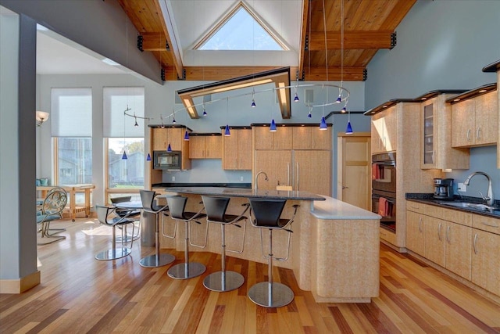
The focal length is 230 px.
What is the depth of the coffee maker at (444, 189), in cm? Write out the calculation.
Edge pixels: (443, 178), (443, 198)
Real size ≈ 30.3 cm
Apparent size = 198 - 178 = 20 px
Depth = focal length × real size / apparent size = 230 × 30.3 / 20 = 348.4 cm
